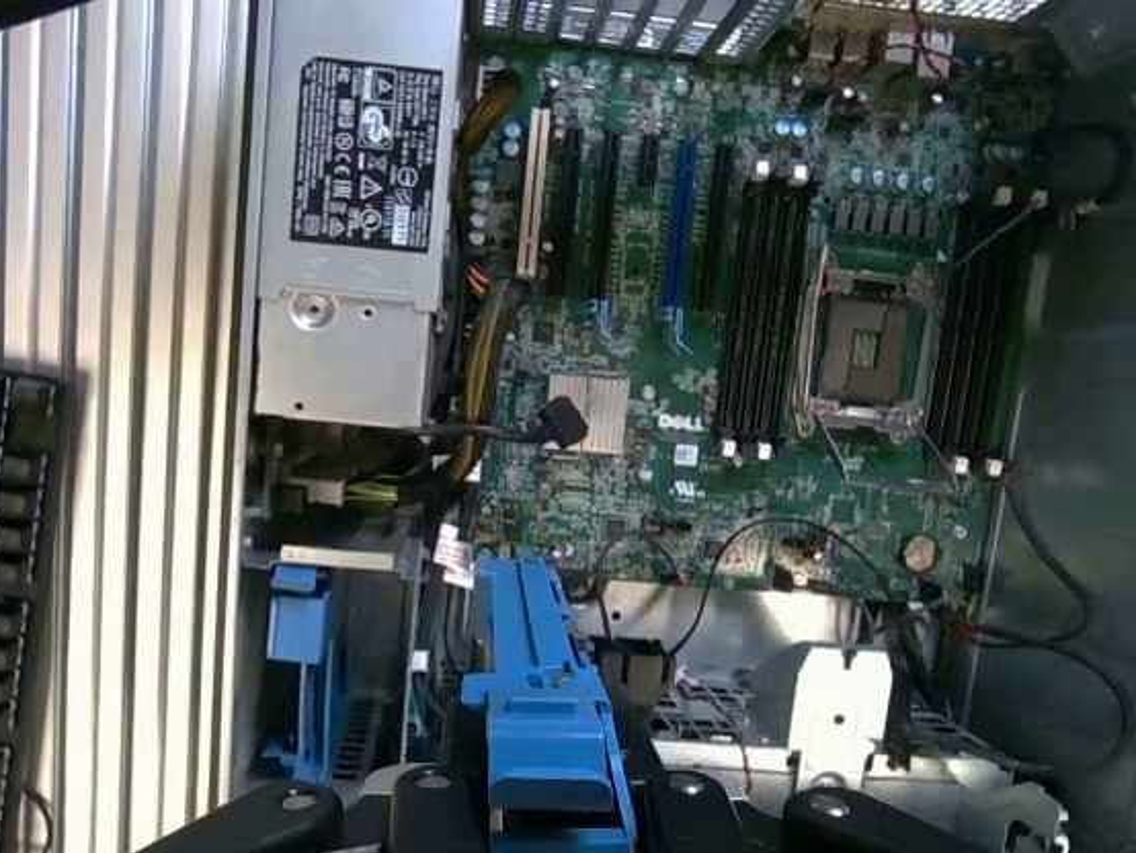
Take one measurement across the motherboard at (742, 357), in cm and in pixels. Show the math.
Physical size ≈ 26.1 cm
Opposite edges: (731, 534), (761, 61)
Size in pixels = √((761 - 731)² + (534 - 61)²) = 474 px
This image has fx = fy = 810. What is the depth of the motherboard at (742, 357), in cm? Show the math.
Distance = focal length × physical size / size in pixels = 810 × 26.1 / 474 = 44.6 cm
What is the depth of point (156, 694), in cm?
48.8
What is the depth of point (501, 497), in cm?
46.0
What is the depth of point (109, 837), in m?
0.498
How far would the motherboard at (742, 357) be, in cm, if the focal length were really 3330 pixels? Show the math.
Distance = focal length × physical size / size in pixels = 3330 × 26.1 / 474 = 183.4 cm
